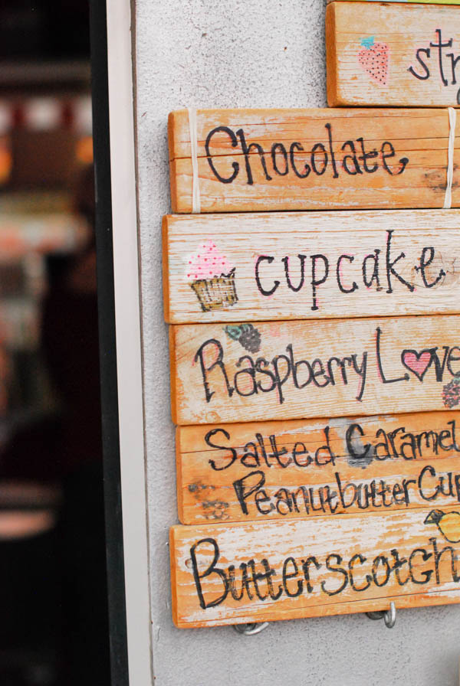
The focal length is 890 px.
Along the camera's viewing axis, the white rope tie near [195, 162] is 79.0cm out.
